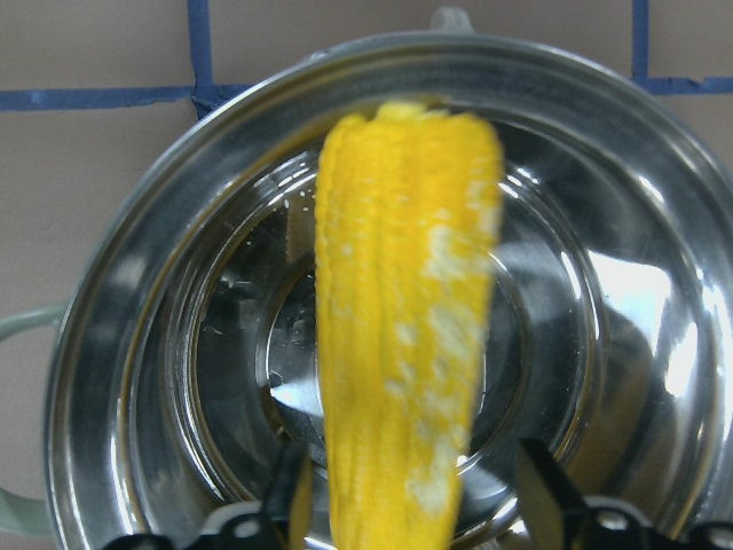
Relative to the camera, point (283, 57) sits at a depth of 10.2 inches.
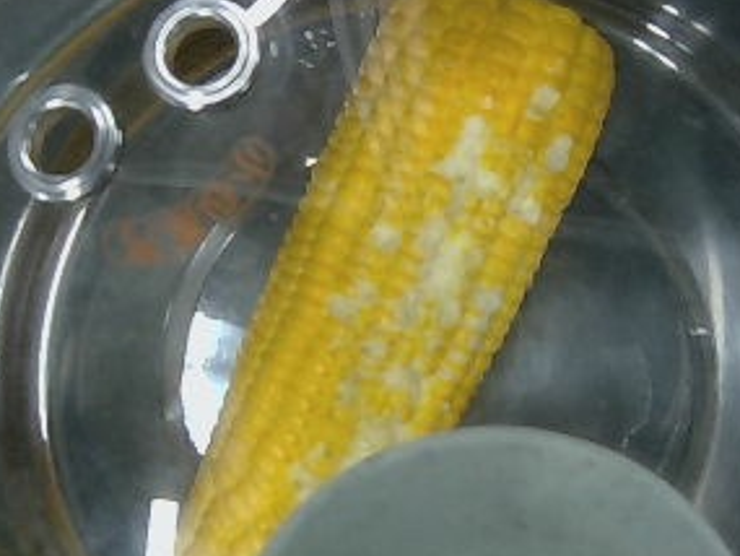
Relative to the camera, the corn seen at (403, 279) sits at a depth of 9.3 inches.
